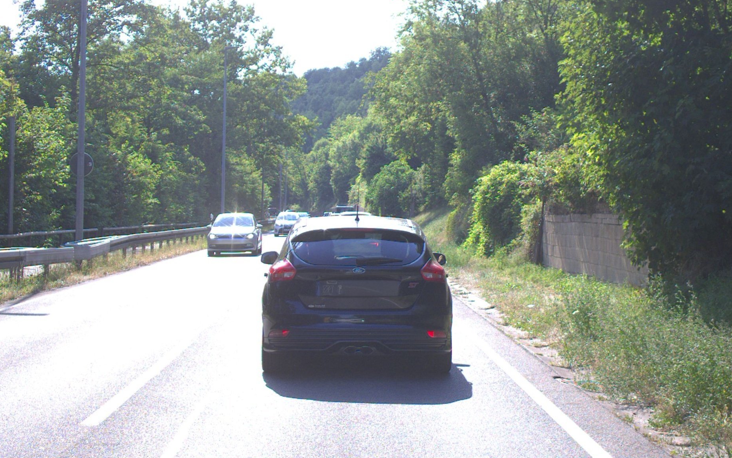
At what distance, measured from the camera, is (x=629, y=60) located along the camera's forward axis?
1848cm

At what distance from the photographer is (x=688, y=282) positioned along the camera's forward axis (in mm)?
17894

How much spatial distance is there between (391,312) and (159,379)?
7.09 feet

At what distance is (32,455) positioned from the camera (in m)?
8.39

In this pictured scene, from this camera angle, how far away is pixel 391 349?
39.0 feet

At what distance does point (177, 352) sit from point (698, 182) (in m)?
7.41

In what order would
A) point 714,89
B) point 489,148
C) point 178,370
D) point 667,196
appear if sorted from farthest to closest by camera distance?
point 489,148
point 667,196
point 714,89
point 178,370

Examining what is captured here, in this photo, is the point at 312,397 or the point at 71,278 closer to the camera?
the point at 312,397

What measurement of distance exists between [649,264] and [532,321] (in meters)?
2.05

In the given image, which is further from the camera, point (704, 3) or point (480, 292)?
point (480, 292)

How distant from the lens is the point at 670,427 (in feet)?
32.3

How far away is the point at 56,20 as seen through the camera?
59.1 meters

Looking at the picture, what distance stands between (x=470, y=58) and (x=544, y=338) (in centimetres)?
4017

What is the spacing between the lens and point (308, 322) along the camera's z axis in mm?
11866

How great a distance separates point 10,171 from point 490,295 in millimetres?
14809

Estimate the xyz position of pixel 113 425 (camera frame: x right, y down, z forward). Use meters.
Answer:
(-1.76, 1.36, 9.48)

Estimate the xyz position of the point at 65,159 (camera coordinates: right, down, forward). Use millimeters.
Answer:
(-9432, -2176, 42656)

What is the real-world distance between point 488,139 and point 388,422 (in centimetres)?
4577

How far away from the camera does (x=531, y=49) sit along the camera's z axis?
180 feet

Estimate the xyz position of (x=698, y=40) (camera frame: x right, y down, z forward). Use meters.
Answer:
(4.39, -2.47, 17.93)

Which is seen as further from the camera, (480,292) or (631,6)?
(480,292)

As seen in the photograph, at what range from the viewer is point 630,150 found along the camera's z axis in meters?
19.0

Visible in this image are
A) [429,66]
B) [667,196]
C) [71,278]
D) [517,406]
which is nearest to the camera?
[517,406]
